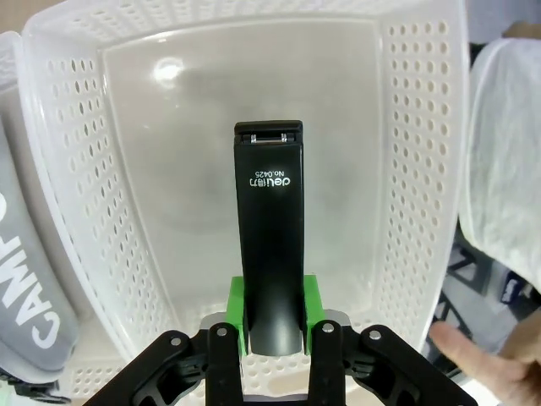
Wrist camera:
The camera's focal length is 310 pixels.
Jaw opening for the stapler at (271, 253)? 28 mm.
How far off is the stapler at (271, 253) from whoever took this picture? 135 mm.
